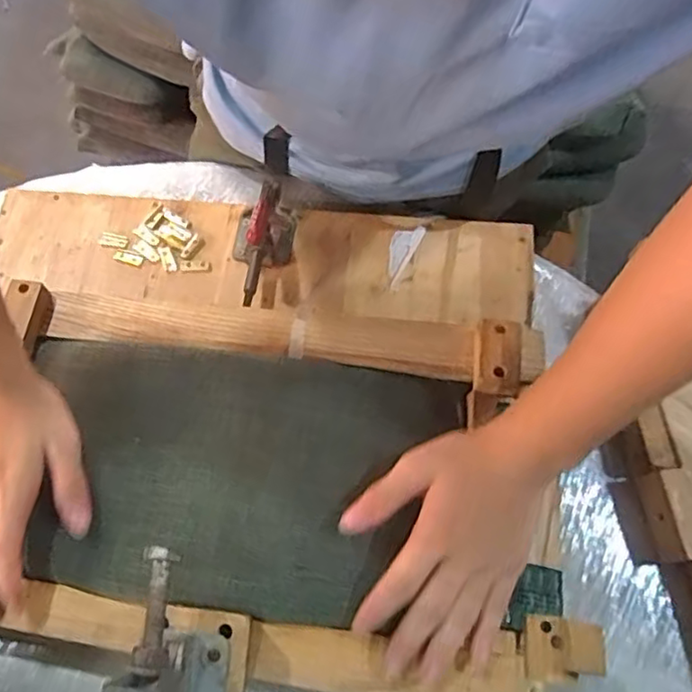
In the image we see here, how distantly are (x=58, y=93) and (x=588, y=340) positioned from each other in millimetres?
1404

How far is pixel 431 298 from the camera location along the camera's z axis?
603mm

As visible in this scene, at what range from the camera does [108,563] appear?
42.8 cm

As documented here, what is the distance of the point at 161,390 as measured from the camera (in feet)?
1.599

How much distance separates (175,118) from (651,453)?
0.914 meters

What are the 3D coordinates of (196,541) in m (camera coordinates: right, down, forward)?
(-0.110, 0.143, 0.437)

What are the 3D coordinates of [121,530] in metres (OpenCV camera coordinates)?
(-0.168, 0.139, 0.439)

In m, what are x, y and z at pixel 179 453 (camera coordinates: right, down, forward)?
(-0.131, 0.084, 0.465)

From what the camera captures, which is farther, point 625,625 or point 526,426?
point 625,625

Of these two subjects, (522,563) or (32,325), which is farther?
(32,325)

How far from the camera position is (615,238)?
5.386 feet

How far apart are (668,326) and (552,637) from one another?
0.744ft

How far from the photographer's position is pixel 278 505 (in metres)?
0.454

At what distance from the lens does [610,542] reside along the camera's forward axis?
548mm

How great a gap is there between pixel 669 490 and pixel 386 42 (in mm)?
411

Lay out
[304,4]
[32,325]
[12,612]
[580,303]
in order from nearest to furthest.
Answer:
[304,4], [12,612], [32,325], [580,303]

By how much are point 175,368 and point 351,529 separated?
188mm

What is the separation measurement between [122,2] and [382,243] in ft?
2.041

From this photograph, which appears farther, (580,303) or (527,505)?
(580,303)

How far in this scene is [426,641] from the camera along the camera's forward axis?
430mm

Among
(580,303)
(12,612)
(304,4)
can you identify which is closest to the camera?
(304,4)

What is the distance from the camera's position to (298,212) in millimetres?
628

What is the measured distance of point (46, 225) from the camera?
1.983ft
